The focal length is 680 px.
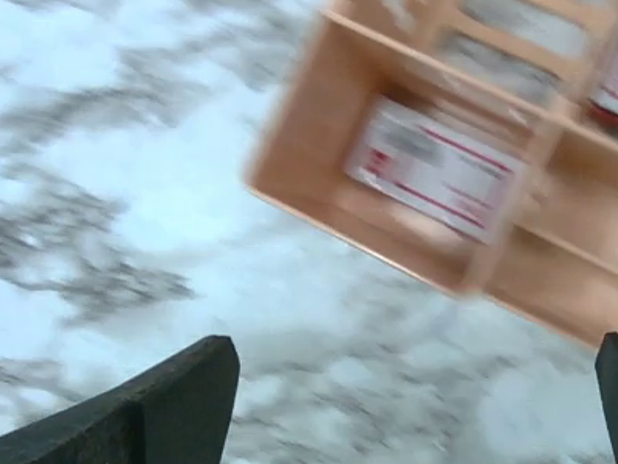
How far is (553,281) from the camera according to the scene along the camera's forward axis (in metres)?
0.273

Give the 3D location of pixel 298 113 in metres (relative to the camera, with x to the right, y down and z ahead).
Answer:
(-0.002, -0.040, 0.239)

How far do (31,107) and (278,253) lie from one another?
0.490 ft

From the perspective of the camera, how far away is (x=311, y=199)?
0.900 ft

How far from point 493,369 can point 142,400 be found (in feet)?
0.677

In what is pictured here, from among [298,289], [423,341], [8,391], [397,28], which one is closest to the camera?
[397,28]

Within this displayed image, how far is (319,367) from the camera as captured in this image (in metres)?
0.312

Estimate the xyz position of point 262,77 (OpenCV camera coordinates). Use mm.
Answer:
(-19, -71, 328)

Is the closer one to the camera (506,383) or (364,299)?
(506,383)

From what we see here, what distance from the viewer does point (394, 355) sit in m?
0.299

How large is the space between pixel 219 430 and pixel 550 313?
0.176 metres

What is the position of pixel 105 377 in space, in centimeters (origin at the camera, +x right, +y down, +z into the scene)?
(-9.6, 7.1, 35.1)

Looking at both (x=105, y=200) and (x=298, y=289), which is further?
(x=105, y=200)

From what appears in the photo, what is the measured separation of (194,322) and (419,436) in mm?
119

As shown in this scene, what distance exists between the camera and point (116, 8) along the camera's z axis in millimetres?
358

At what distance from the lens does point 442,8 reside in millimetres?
296

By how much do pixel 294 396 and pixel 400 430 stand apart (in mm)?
52

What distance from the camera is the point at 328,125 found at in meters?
0.265

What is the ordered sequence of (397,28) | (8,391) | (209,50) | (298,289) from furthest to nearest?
1. (8,391)
2. (209,50)
3. (298,289)
4. (397,28)

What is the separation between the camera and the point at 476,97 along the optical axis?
242 mm

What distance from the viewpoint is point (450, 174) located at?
0.960 feet

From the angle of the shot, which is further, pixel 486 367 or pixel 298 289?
pixel 298 289

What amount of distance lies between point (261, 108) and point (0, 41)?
14.5cm
